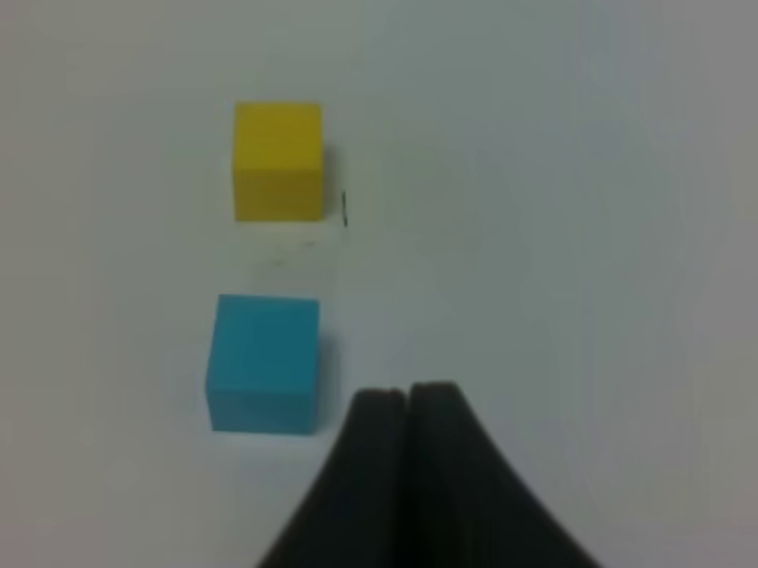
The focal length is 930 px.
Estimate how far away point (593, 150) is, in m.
0.47
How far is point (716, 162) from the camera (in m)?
0.47
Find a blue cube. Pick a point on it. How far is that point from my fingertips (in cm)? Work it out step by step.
Where the fingertips would meet: at (397, 441), depth ≈ 12.0 cm
Blue cube: at (262, 374), depth ≈ 34.8 cm
Ahead = object depth - fingertip depth = 34.8 - 12.0 = 22.8 cm
Right of the fingertips ≈ -4.1 cm
Down from the fingertips ≈ 3.4 cm
Straight-line distance = sqrt(ahead^2 + right^2 + down^2) = sqrt(22.8^2 + (-4.1)^2 + 3.4^2) = 23.4 cm
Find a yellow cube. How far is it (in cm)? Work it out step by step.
Location: (276, 136)
Edge pixels: (277, 103), (277, 220)
Span in pixels = 220 - 103 = 117 px
Physical span ≈ 5.4 cm
Depth = focal length * physical span / span in pixels = 930 * 5.4 / 117 = 42.9 cm
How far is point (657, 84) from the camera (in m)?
0.51
